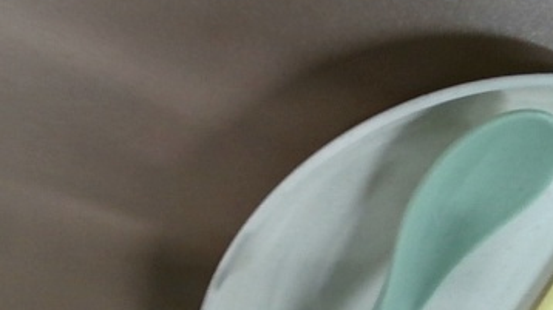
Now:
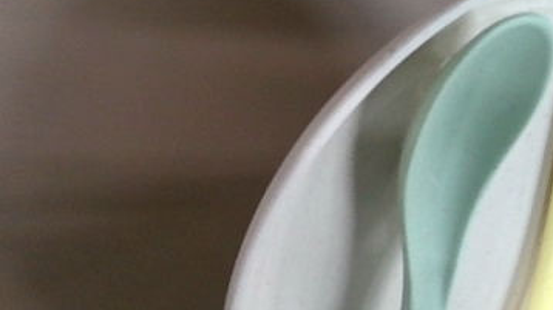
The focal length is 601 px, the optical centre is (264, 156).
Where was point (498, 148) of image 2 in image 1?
moved
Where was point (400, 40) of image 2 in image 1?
moved
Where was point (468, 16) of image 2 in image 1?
moved
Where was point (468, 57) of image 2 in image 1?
moved
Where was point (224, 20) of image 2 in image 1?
out of view
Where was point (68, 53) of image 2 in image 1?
out of view
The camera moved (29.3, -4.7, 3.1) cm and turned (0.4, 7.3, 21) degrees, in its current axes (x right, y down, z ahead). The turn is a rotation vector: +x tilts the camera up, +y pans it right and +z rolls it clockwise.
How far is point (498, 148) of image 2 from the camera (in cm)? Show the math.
In image 1: it moved, so can't triangulate
Estimated depth ≈ 15.2 cm
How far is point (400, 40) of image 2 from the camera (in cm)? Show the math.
In image 1: it moved, so can't triangulate
Estimated depth ≈ 13.1 cm
